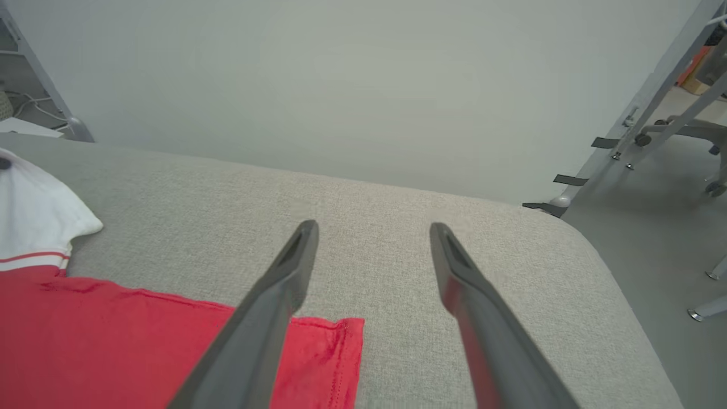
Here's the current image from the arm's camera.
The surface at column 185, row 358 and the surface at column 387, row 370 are 6.0 inches apart.
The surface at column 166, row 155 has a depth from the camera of 16.6 inches.
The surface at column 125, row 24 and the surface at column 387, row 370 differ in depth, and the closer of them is the surface at column 387, row 370.
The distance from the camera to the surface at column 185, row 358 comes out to 8.1 inches.
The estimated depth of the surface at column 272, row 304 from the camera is 2.9 inches.
